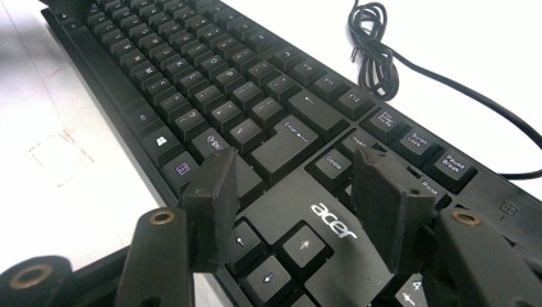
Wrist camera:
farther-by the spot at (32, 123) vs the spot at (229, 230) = 0.107 m.
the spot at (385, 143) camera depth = 0.144 m.
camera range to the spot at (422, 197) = 0.068 m.
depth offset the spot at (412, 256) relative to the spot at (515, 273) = 0.022 m.
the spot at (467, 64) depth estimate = 0.207 m.
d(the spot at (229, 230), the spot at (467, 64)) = 0.221 m.
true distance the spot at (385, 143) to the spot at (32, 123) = 0.230 m.
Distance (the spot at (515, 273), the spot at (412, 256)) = 0.024 m.
